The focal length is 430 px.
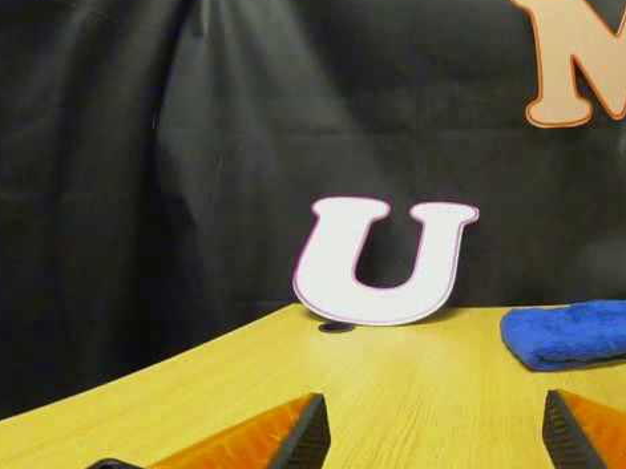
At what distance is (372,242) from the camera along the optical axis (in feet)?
2.236

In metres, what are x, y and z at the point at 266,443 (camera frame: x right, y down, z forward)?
(-0.018, 0.069, 0.112)

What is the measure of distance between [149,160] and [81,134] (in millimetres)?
158

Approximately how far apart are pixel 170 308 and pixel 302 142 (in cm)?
43.8

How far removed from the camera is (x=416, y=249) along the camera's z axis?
662mm

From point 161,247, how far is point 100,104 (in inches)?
12.71

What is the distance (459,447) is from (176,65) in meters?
0.843

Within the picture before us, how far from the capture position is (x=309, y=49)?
2.280 feet

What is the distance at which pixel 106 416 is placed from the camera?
276 millimetres

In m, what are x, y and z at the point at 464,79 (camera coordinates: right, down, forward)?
(0.234, -0.288, 0.612)

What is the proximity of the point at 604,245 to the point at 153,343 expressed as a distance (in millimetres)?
859

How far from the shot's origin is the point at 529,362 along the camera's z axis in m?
0.328

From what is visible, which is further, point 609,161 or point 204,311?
point 204,311

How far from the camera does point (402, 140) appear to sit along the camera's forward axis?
65.5cm

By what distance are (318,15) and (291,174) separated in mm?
339

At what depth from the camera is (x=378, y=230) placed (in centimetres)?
67.8

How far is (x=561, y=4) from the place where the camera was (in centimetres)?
53.0

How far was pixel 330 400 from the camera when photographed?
32.2 centimetres

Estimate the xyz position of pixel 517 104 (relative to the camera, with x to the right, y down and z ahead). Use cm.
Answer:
(31.7, -23.8, 58.8)
